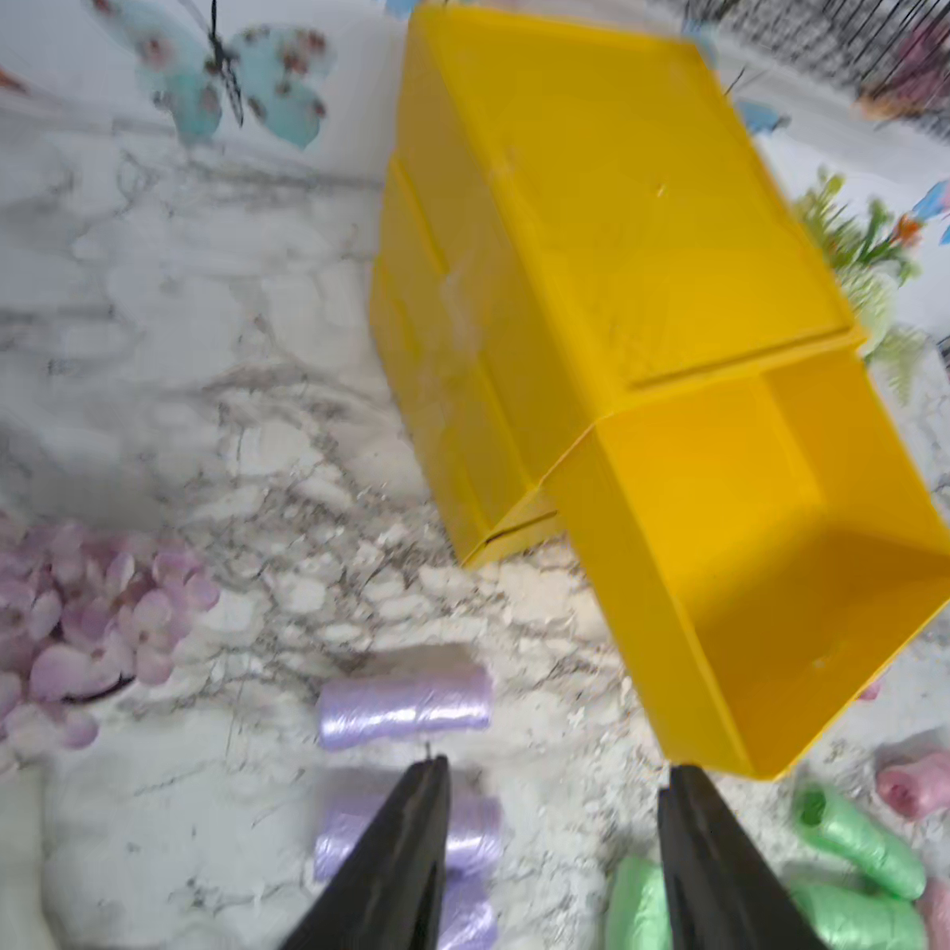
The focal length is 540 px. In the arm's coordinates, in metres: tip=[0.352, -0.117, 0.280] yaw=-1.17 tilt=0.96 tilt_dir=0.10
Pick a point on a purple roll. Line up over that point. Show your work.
Purple roll: at (369, 708)
Where the gripper would land: (373, 757)
Offset right in the image ≈ -0.009 m
Offset up in the image ≈ 0.025 m
Image right, in the arm's axes = (cos(yaw), sin(yaw)) = (cos(-1.17), sin(-1.17)) = (0.390, -0.921)
Image up, in the arm's axes = (-sin(yaw), cos(yaw)) = (0.921, 0.390)
Move = offset right · image right + offset up · image up = -0.009 · (0.390, -0.921) + 0.025 · (0.921, 0.390) = (0.020, 0.018) m
Goal = tip + move = (0.352, -0.117) + (0.020, 0.018) = (0.372, -0.099) m
Length of the move = √(0.020² + 0.018²) = 0.027 m
Lined up already (within 0.02 m)? 0.027 ≥ 0.02, so no
